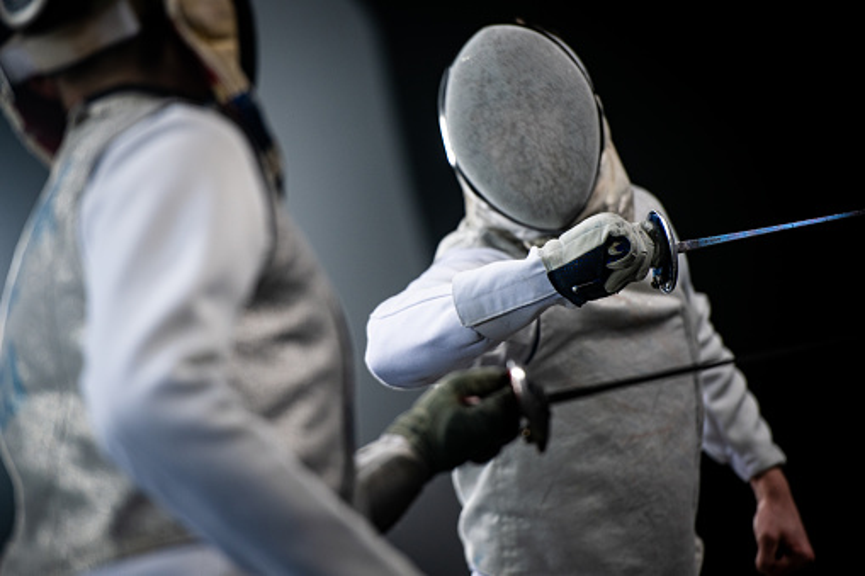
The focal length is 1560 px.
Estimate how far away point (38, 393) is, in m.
1.475
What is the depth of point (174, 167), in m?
1.414
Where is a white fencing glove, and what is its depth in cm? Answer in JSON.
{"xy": [599, 257], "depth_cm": 187.9}
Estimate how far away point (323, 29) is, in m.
2.077
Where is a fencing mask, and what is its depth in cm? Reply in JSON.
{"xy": [522, 124], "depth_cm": 208.1}
